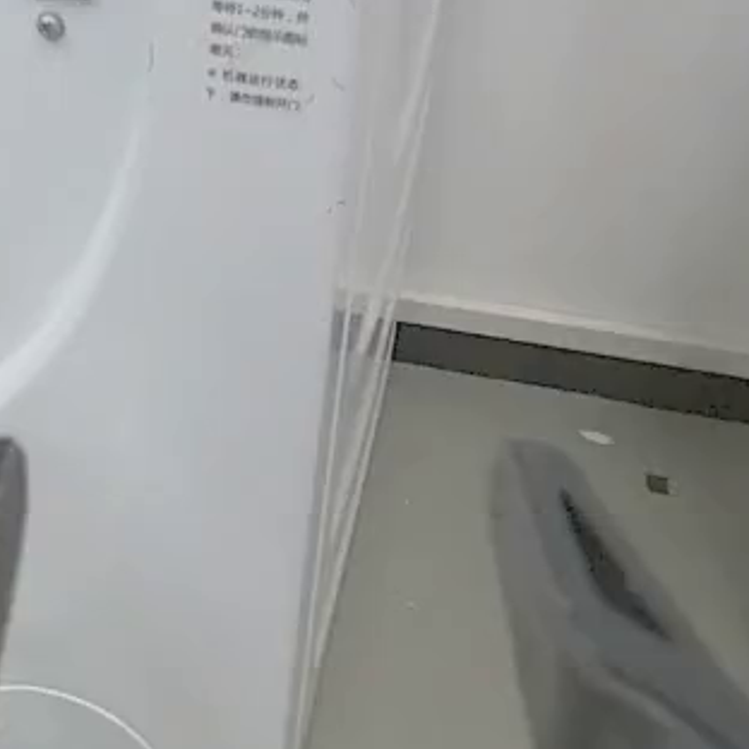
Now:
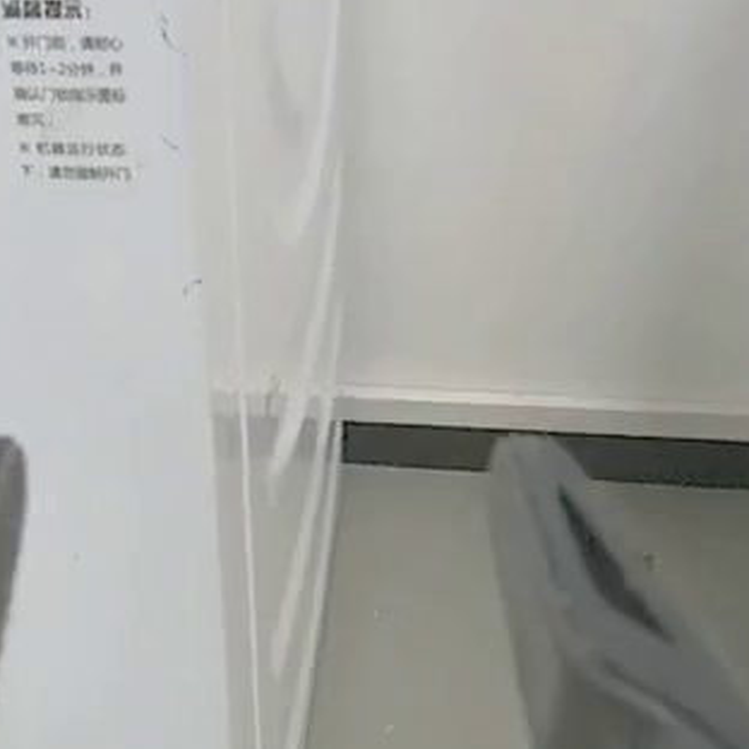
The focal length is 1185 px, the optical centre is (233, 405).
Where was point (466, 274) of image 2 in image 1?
[533, 195]
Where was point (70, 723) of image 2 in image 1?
[165, 562]
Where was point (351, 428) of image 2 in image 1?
[403, 328]
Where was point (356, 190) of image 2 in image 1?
[439, 102]
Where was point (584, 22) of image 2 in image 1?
out of view
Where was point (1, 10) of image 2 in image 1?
out of view
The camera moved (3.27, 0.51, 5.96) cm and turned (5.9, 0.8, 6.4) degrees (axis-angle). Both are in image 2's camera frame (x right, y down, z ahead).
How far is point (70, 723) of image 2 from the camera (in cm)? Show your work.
Same point in image 1: (165, 562)
Lens distortion: small
Without the rotation = (165, 562) rotated by (-5.9, -0.8, -6.4) degrees = (172, 696)
Disparity in x = 172 - 70 = 102 px
Pixels from centre = 172 - 233 = -61 px
Depth = (focal length · move right - pixels from centre · move ahead) / disparity = (1185 · 3.27 - (-61) · 5.96) / 102 = (3874.95 - (-363.56)) / 102 = 4238.51 / 102 = 41.6 cm
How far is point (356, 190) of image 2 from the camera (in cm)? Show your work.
Same point in image 1: (439, 102)
Lens distortion: small
Without the rotation = (439, 102) rotated by (-5.9, -0.8, -6.4) degrees = (390, 210)
Disparity in x = 390 - 356 = 34 px
Pixels from centre = 390 - 233 = 157 px
Depth = (focal length · move right - pixels from centre · move ahead) / disparity = (1185 · 3.27 - 157 · 5.96) / 34 = (3874.95 - 935.72) / 34 = 2939.23 / 34 = 86.4 cm
